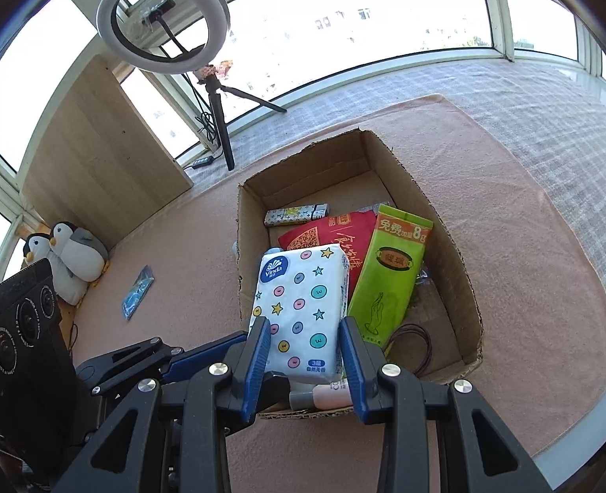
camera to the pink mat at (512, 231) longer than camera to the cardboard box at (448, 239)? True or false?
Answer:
True
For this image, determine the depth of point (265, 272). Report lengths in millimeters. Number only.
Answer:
142
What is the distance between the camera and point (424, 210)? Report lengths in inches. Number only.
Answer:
7.2
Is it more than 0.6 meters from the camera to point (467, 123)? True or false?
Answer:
False
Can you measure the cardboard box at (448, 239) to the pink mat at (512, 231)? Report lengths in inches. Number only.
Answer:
4.8
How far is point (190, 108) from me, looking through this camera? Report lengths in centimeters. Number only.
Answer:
45.3
